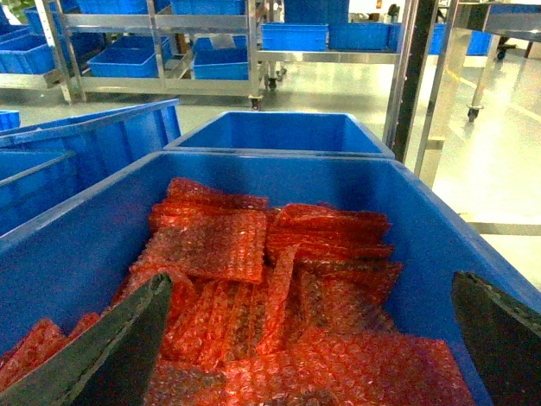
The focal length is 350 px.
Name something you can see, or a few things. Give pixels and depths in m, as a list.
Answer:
- steel post (410, 72): 0.697 m

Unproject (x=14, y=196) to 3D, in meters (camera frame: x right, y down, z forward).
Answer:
(-0.294, -0.007, 0.403)

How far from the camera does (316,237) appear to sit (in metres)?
0.402

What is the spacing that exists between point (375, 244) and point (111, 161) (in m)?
0.484

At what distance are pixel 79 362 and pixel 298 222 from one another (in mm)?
349

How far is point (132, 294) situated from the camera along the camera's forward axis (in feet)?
0.284

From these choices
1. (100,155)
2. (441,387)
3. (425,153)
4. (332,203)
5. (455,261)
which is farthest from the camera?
(425,153)

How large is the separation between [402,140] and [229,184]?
447mm

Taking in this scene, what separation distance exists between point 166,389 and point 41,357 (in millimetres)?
88

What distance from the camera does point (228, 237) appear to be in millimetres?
393

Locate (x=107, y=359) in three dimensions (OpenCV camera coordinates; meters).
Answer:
(-0.032, 0.031, 0.068)

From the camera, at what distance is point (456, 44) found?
2.127 ft

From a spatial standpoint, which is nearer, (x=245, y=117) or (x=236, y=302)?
(x=236, y=302)

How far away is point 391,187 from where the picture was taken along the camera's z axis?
1.436 ft

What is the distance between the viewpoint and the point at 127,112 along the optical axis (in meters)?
0.702

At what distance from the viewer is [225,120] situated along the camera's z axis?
897 mm

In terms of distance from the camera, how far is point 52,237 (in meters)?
0.279

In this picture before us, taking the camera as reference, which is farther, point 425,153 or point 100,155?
point 425,153
